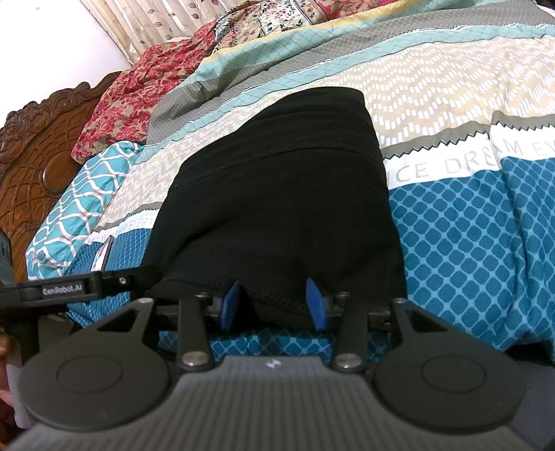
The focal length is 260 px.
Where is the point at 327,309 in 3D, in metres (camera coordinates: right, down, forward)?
(0.020, 0.032, 0.089)

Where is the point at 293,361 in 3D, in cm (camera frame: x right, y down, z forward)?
(0.5, 3.3, 5.6)

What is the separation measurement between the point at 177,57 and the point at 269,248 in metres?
1.17

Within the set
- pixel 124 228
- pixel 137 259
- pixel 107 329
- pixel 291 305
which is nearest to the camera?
pixel 107 329

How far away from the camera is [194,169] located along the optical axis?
0.21m

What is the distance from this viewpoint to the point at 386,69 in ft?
1.10

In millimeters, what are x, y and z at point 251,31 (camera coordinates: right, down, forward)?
(-61, -574, 622)

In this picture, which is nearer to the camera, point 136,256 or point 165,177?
point 136,256

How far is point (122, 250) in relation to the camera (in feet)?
1.28

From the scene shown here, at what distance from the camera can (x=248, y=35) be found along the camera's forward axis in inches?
24.56

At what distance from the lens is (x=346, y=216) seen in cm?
14.1

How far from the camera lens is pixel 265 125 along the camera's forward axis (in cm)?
19.7

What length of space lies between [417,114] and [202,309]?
0.899 feet

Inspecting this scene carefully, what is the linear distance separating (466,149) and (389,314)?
17.7 centimetres

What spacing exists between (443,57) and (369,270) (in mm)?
361

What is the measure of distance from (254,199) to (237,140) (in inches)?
2.71

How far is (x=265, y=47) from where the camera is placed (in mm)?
584

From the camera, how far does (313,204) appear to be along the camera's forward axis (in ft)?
0.49

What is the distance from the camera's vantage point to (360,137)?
16.4cm

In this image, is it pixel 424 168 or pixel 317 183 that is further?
pixel 424 168

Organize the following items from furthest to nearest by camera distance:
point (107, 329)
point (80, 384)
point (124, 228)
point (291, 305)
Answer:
1. point (124, 228)
2. point (291, 305)
3. point (107, 329)
4. point (80, 384)

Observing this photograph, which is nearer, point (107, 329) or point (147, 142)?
point (107, 329)

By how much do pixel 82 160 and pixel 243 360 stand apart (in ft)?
3.94
